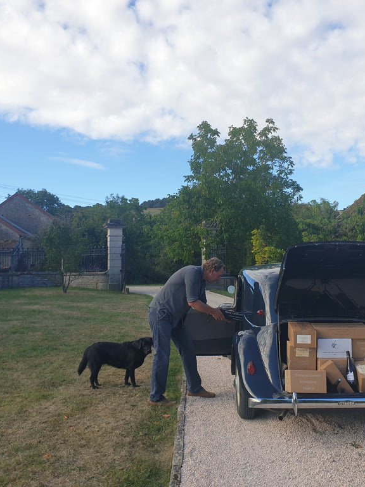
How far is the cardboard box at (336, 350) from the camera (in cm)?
432.0
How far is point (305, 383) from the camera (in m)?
3.93
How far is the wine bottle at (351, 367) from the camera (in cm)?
414.8
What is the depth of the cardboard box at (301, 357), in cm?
417.6
